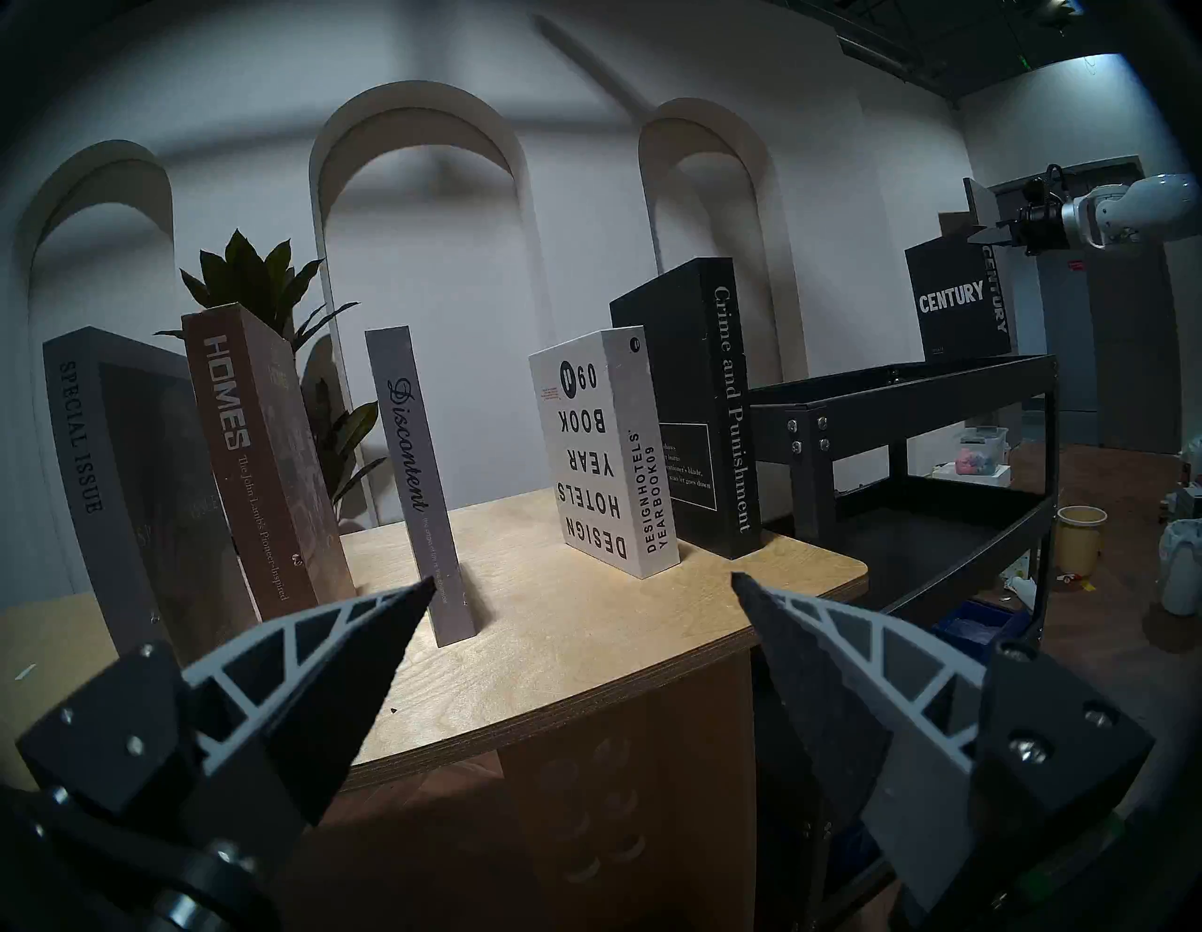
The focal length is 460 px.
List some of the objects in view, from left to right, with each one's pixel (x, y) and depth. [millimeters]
1. brown book: [266, 471], 285 mm
2. green potted plant: [268, 288], 1164 mm
3. gray book: [403, 417], 319 mm
4. white book: [599, 419], 403 mm
5. black book: [688, 314], 401 mm
6. black utility cart: [927, 546], 698 mm
7. black book: [959, 300], 695 mm
8. blue plastic bin: [974, 628], 742 mm
9. clear plastic container: [982, 452], 1742 mm

